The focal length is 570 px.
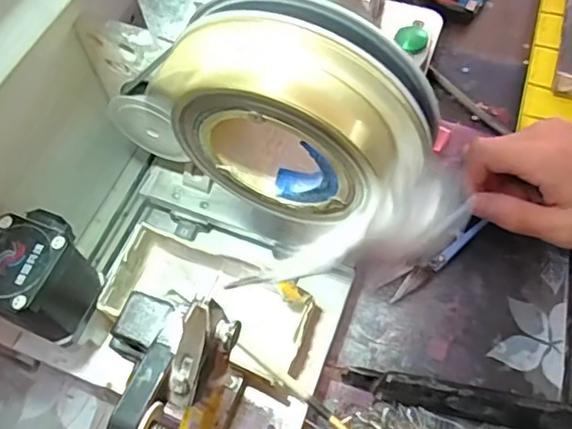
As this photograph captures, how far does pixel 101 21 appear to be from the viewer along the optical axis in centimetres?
29.0

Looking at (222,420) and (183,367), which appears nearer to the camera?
(183,367)

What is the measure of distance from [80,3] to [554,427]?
338mm

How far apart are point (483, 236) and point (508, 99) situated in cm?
11.8

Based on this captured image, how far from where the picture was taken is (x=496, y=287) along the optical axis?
0.370 meters

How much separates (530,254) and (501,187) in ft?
0.175

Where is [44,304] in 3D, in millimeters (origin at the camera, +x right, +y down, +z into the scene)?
(-138, 50, 336)

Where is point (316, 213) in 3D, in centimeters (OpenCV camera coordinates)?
(1.4, -0.1, 27.0)

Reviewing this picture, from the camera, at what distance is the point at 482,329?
0.359 m

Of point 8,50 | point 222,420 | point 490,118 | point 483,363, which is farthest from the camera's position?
point 490,118

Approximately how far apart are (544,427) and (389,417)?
8.4 cm

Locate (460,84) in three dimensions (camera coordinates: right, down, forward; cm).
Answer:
(13.7, -10.2, 43.7)

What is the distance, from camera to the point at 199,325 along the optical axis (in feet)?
0.729

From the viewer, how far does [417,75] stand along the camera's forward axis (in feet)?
0.711

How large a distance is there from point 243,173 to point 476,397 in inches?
7.18

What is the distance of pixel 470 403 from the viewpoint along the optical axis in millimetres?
328

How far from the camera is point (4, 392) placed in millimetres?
358

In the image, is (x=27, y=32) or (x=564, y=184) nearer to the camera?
(x=27, y=32)

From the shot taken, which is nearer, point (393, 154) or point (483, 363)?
point (393, 154)

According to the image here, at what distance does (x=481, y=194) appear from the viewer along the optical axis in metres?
0.353

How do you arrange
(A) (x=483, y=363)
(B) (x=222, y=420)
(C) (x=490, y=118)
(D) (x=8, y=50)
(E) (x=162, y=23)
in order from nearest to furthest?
(D) (x=8, y=50) < (E) (x=162, y=23) < (B) (x=222, y=420) < (A) (x=483, y=363) < (C) (x=490, y=118)

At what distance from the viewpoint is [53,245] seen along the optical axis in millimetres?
277

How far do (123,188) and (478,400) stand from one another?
0.252 meters
